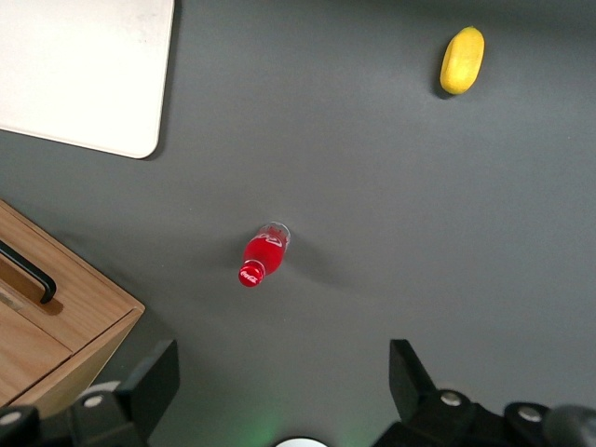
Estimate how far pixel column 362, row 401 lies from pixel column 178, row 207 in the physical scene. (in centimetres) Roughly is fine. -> 48
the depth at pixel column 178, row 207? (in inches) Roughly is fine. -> 24
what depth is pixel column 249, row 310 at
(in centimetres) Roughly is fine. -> 63
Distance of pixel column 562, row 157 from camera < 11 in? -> no
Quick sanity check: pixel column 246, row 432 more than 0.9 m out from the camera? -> no
